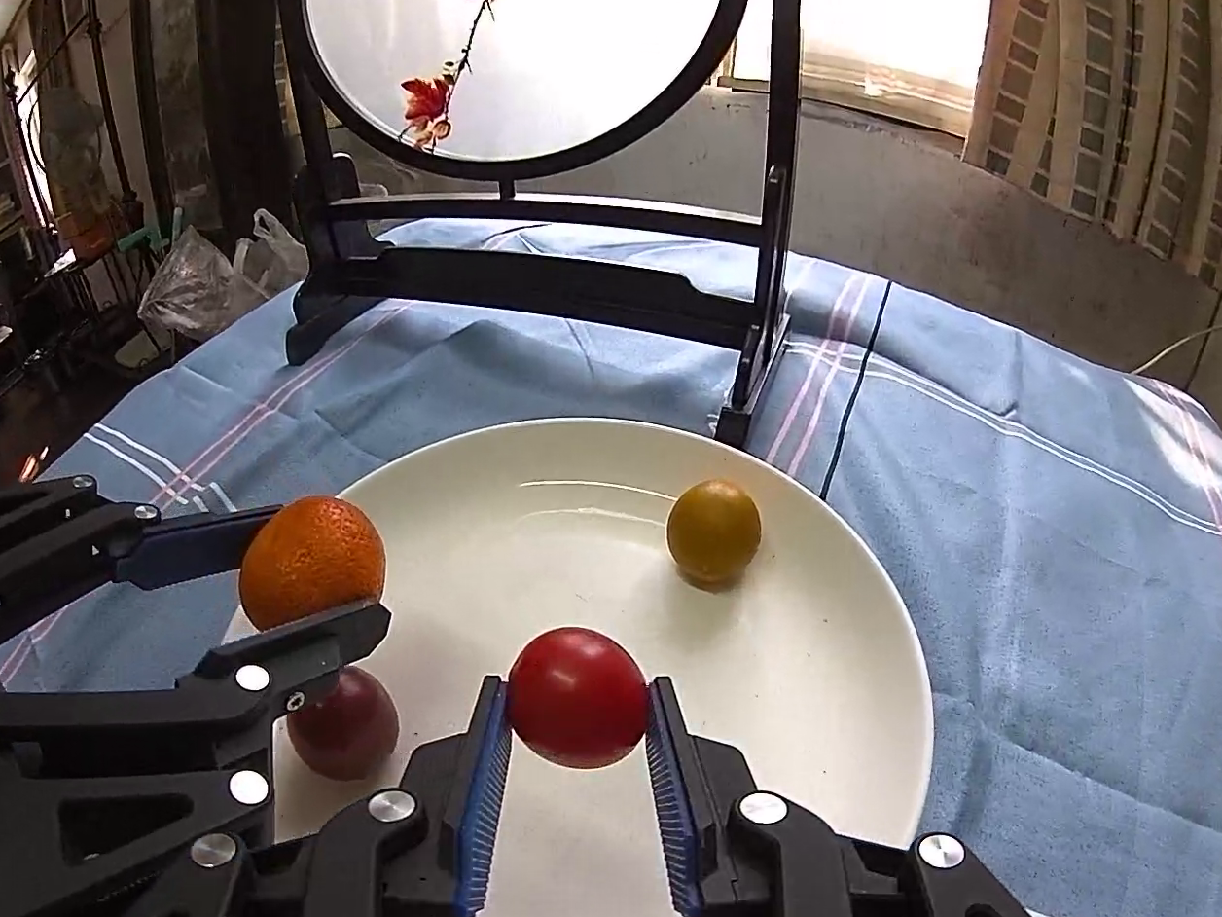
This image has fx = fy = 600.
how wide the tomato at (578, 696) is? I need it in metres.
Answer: 0.028 m
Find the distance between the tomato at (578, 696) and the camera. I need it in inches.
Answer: 4.4 in
